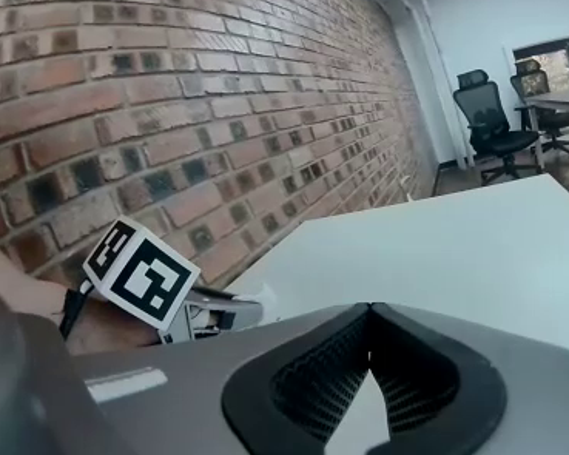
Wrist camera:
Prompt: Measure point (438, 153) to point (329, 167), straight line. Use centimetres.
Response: approximately 269.9 cm

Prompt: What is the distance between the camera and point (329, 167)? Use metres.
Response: approximately 0.797 m

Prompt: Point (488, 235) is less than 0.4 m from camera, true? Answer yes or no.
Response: yes

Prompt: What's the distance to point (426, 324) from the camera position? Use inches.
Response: approximately 3.0 in

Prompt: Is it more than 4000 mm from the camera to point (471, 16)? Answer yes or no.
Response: no

